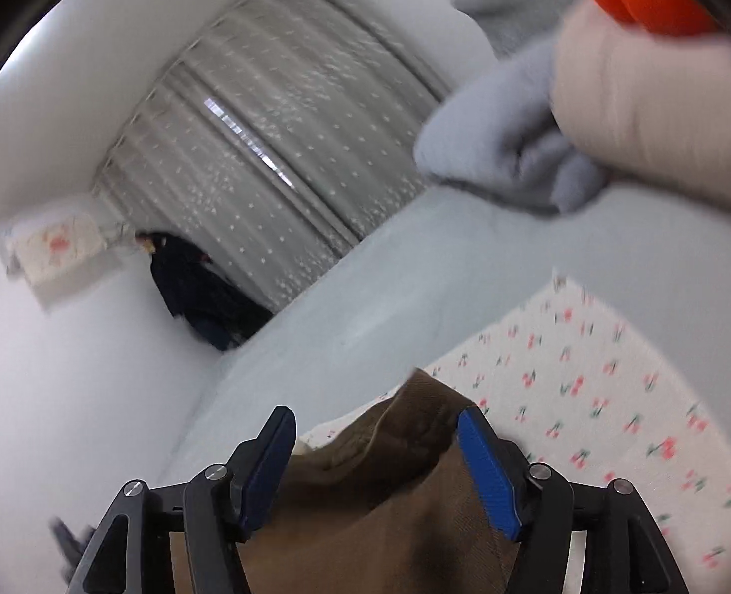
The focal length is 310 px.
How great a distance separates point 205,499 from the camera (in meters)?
0.055

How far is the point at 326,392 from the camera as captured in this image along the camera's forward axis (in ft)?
1.466

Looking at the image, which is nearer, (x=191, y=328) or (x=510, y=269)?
(x=510, y=269)

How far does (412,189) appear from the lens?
6.127 ft

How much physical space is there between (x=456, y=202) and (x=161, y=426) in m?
1.802

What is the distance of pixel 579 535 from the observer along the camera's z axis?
0.293 feet

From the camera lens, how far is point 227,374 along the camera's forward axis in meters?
1.165

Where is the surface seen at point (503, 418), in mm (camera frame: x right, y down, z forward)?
(101, 88, 195)

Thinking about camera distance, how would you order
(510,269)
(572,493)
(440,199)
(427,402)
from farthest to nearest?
(440,199) → (510,269) → (427,402) → (572,493)

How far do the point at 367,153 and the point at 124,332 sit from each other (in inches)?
75.54

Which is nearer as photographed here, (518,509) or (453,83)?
(518,509)

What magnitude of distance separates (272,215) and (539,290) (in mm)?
1912

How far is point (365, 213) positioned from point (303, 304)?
1048mm

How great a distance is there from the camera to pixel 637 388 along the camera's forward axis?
128mm

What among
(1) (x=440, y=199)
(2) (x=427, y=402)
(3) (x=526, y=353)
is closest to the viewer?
(2) (x=427, y=402)

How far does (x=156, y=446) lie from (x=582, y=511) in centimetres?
184.1

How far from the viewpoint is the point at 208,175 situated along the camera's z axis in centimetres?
180.6

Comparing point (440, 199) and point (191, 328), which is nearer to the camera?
point (440, 199)

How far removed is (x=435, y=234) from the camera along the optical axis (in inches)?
25.64

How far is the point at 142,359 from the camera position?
151.1cm

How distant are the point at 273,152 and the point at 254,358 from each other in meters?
1.409

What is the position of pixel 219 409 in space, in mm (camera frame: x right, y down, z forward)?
(-470, 345, 847)

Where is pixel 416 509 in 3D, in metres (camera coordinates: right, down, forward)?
(0.031, 0.132, 0.155)
